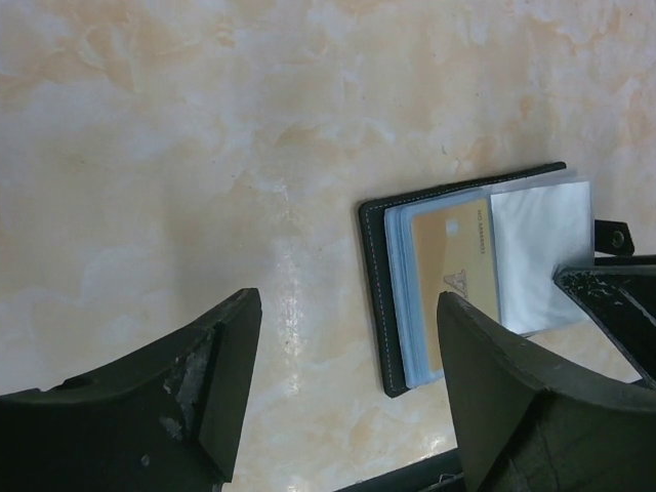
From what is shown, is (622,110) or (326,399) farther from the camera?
(622,110)

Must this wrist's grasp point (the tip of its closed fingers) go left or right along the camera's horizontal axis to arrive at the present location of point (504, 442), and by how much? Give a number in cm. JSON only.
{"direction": "right", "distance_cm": 2.8}

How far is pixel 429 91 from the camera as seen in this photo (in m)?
0.23

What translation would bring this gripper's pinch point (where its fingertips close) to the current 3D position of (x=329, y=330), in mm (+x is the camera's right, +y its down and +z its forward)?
(-5, 22, 68)

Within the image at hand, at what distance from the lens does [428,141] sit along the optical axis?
0.770ft

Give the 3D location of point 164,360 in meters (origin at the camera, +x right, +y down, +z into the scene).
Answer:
(-0.032, 0.022, 0.088)

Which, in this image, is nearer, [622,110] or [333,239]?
[333,239]

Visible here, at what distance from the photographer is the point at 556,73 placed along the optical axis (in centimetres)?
27.7

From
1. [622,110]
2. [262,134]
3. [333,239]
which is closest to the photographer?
[262,134]

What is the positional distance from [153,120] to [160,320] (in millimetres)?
79

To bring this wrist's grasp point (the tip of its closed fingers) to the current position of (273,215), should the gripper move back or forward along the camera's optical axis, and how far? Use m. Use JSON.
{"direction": "forward", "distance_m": 0.049}

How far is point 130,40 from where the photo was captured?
0.545ft

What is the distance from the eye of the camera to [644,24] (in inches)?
12.48

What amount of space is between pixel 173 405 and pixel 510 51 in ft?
0.87

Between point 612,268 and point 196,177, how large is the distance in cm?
22.0

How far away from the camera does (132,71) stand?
168 mm

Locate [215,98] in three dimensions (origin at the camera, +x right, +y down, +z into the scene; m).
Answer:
(-0.046, -0.060, 0.182)

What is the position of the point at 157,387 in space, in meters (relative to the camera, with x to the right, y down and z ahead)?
(-0.028, 0.023, 0.074)

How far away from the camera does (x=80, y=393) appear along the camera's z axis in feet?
0.21

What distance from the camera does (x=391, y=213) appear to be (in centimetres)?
21.5

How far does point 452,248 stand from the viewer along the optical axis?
0.23 metres

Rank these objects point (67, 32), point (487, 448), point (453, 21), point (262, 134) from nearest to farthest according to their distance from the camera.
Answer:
point (487, 448) < point (67, 32) < point (262, 134) < point (453, 21)

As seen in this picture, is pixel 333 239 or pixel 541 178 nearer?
pixel 333 239

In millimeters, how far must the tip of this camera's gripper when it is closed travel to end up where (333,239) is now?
68

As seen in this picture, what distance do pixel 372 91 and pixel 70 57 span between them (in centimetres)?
12.7

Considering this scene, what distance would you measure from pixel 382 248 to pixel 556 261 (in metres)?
0.12
